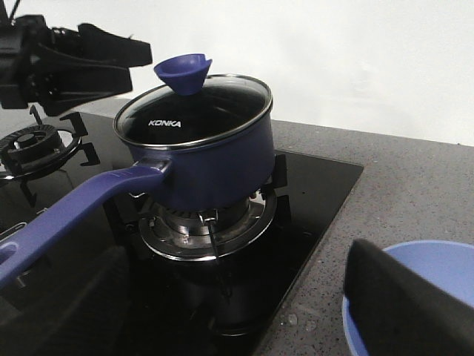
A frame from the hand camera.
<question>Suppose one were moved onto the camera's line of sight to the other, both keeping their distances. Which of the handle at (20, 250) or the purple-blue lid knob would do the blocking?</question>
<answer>the handle</answer>
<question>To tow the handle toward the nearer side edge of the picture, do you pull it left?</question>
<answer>yes</answer>
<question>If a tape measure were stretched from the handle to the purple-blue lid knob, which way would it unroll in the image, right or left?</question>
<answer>right</answer>
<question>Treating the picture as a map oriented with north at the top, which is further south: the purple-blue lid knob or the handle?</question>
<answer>the handle</answer>
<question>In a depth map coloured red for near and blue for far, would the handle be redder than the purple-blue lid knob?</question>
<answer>yes</answer>
